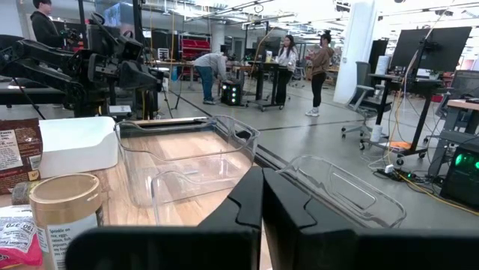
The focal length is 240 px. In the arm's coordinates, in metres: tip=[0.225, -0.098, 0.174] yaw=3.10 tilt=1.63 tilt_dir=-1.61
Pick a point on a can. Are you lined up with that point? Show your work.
Can: pixel (65, 197)
Spot straight below the gripper: below the image
Offset right in the image: about -0.175 m
Offset up in the image: about 0.109 m
Image right, in the arm's axes = (cos(yaw), sin(yaw)) = (cos(3.10), sin(3.10)) = (-0.999, 0.042)
Image up, in the arm's axes = (-sin(yaw), cos(yaw)) = (-0.042, -0.999)
Move = offset right * image right + offset up * image up = -0.175 * (-0.999, 0.042) + 0.109 * (-0.042, -0.999) = (0.170, -0.116) m
Target = tip + move = (0.225, -0.098) + (0.170, -0.116) = (0.395, -0.214) m
Distance to move = sqrt(0.170^2 + (-0.116)^2) = 0.206 m
Lined up (within 0.02 m)? 0.206 >= 0.02, so no
